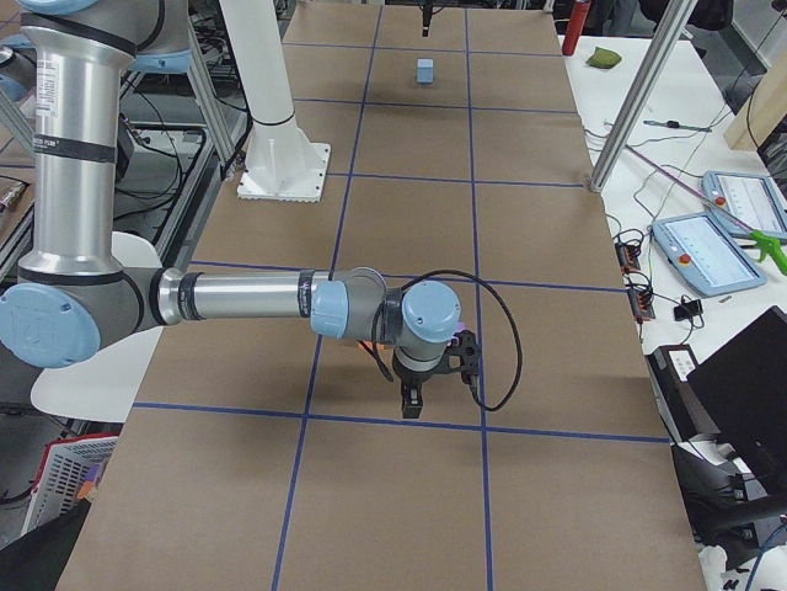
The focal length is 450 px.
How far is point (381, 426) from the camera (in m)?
1.007
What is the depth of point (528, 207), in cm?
140.3
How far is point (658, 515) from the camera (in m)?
0.906
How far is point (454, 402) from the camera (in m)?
1.036
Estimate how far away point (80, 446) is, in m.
1.618
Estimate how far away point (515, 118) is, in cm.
165.6
